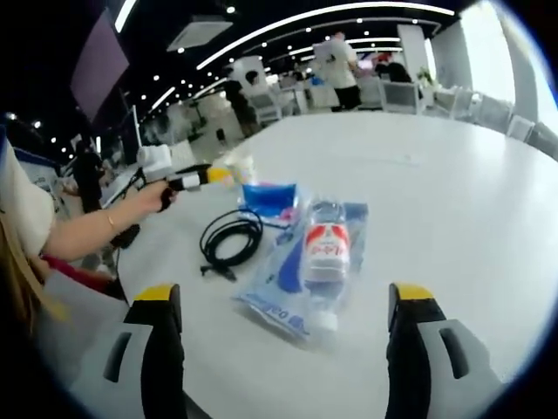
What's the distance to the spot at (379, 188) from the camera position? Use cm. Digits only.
32.1
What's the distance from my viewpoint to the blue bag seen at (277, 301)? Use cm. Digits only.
19.7
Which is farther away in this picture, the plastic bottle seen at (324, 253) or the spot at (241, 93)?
spot at (241, 93)
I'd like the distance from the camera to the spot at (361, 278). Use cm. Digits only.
19.9
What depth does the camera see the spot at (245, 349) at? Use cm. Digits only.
16.1
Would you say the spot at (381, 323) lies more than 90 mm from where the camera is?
Yes
